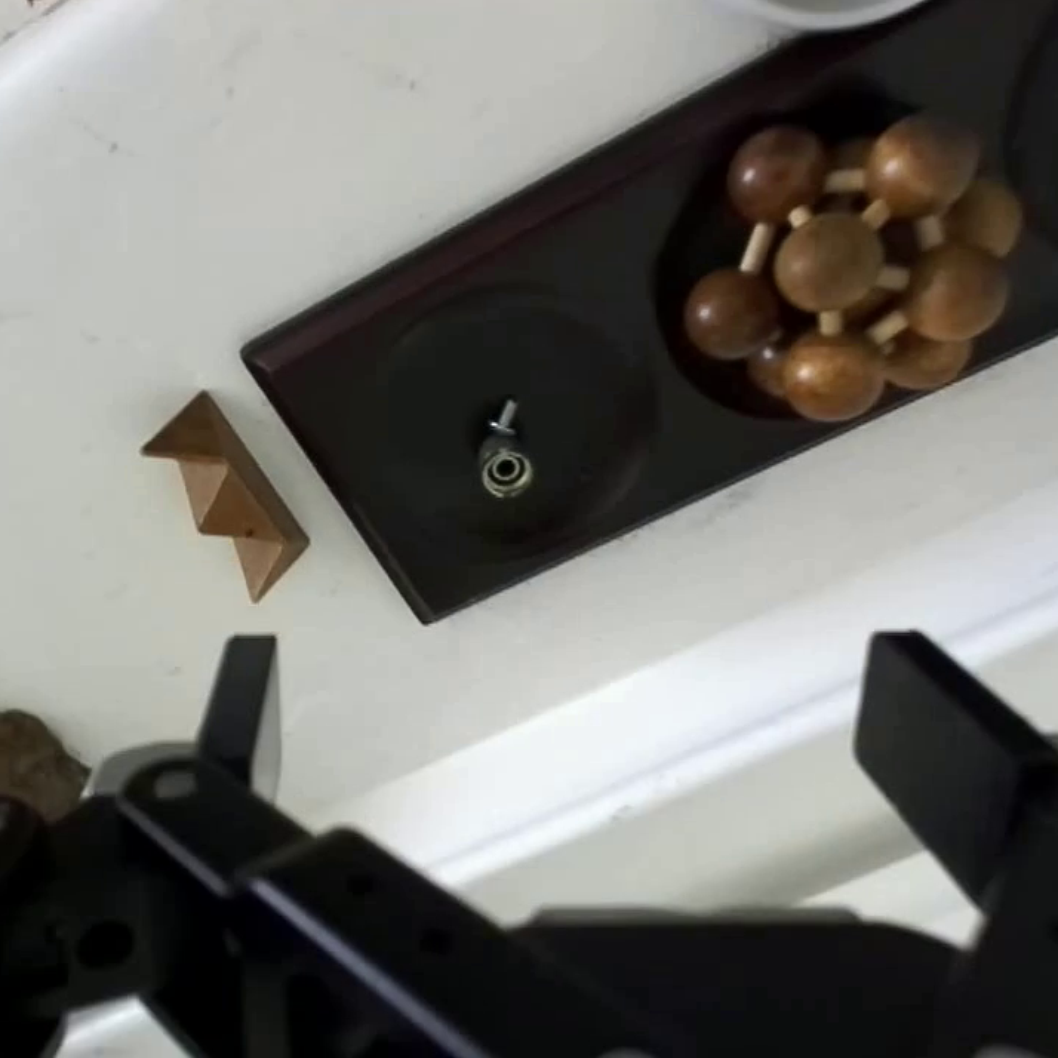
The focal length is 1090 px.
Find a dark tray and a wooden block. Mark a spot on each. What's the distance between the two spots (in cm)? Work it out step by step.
Dark tray: at (525, 304), depth ≈ 30.0 cm
Wooden block: at (236, 504), depth ≈ 32.1 cm
Gap in the image plane ≈ 9.9 cm
Depth gap = 32.1 - 30.0 = 2.1 cm
Distance = √(gap in the image plane² + depth gap²) = √(9.9² + 2.1²) = 10.1 cm
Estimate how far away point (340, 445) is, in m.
0.32
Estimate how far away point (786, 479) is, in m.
0.35
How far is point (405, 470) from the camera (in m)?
0.33
